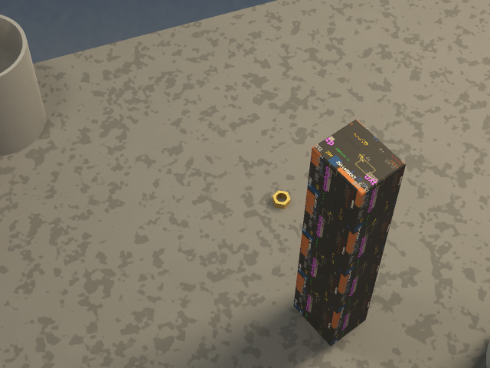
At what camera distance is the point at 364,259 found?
608 mm

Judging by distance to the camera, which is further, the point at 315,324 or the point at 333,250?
the point at 315,324

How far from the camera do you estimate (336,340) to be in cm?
69.1

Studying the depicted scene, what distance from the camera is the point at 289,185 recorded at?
774 millimetres

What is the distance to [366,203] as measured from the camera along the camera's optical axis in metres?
0.542

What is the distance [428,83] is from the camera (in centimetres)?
83.9

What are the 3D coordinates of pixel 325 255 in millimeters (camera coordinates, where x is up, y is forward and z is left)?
(-47, 612, -53)

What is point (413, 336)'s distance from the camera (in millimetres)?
697

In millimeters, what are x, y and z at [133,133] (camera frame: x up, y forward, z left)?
(44, 804, 95)

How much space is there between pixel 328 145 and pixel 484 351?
24.1cm

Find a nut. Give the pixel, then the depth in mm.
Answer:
(283, 195), 764 mm

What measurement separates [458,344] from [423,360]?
0.030m

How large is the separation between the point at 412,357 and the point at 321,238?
14.4 cm

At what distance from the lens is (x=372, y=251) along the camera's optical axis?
608 mm

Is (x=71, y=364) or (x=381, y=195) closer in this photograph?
(x=381, y=195)

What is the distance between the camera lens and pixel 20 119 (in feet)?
2.509

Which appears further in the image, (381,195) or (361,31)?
(361,31)

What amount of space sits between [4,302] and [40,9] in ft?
5.164
